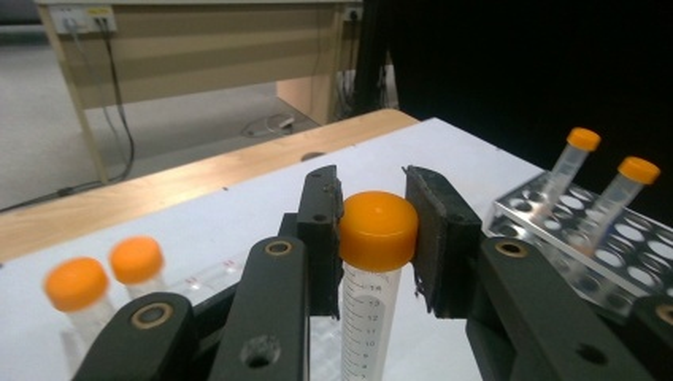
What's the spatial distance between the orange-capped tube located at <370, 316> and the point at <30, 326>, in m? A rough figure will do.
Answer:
~0.28 m
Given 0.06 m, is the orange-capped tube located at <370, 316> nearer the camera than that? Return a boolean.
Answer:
False
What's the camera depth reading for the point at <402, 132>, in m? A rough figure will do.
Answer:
~0.56 m
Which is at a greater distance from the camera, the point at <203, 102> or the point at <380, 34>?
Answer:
The point at <203, 102>
